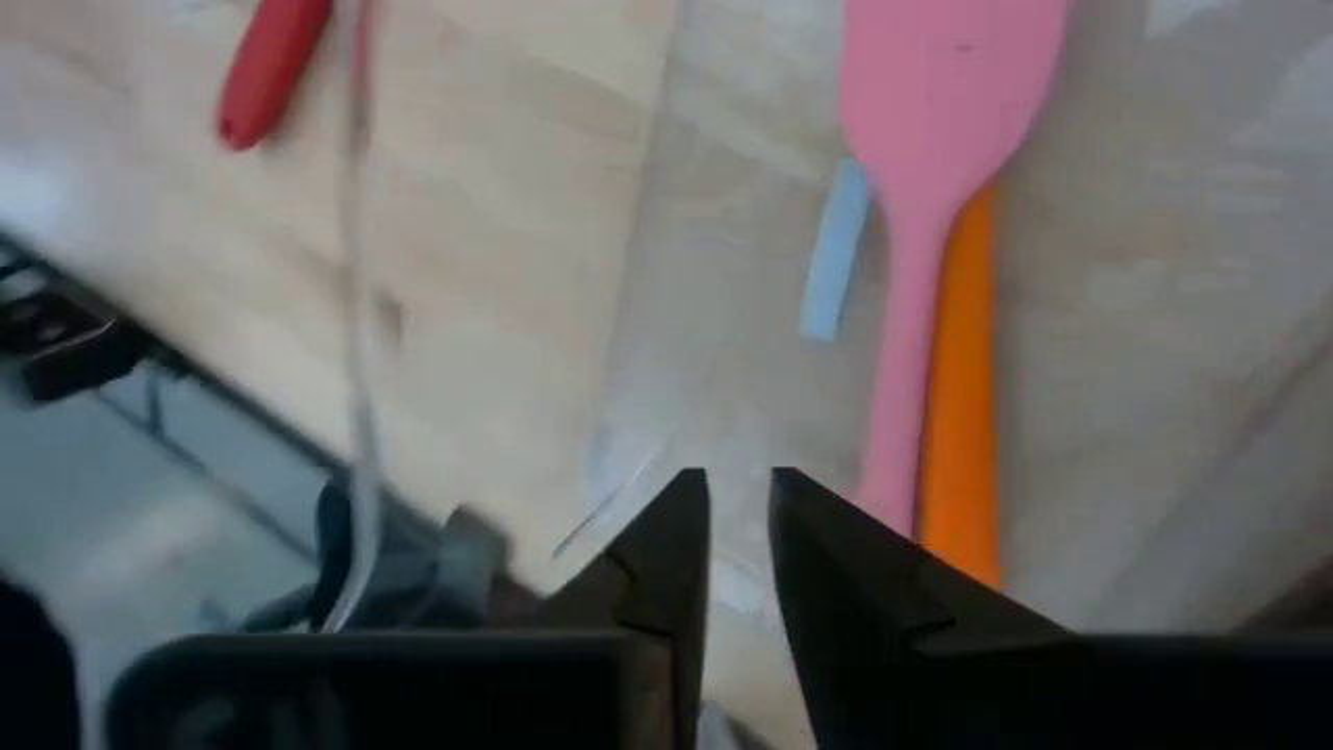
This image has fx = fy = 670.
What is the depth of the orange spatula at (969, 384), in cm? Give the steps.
True size ≈ 1.4 cm
Edge pixels: (930, 385), (992, 384)
Size in the image = √((992 - 930)² + (385 - 384)²) = 62 px
Depth = focal length · true size / size in the image = 670 · 1.4 / 62 = 15.1 cm
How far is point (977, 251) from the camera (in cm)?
14.0
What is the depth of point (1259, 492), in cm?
14.1
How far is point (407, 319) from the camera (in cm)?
23.5
